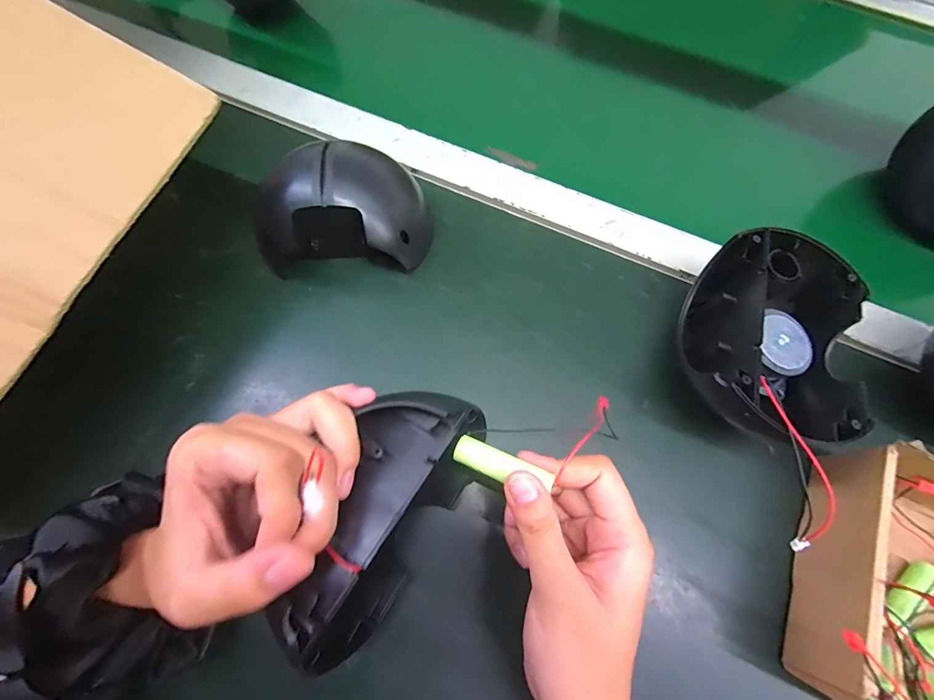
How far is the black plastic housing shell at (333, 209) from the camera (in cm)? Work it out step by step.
Opposite edges: (254, 214), (432, 214)
Real size ≈ 13.1 cm
Apparent size = 432 - 254 = 178 px
Focal length ≈ 400 px
Distance from the camera = focal length * real size / apparent size = 400 * 13.1 / 178 = 29.4 cm
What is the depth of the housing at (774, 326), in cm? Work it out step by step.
Opposite edges: (776, 228), (776, 441)
Real size ≈ 14.1 cm
Apparent size = 441 - 228 = 213 px
Distance from the camera = focal length * real size / apparent size = 400 * 14.1 / 213 = 26.5 cm
